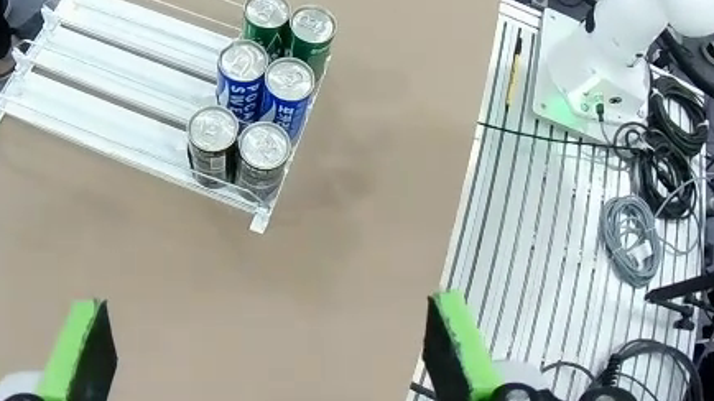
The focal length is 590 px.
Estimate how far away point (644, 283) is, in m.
0.820
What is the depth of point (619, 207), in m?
0.872
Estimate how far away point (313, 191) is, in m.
0.706
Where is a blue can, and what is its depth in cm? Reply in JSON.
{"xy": [244, 59], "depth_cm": 61.1}
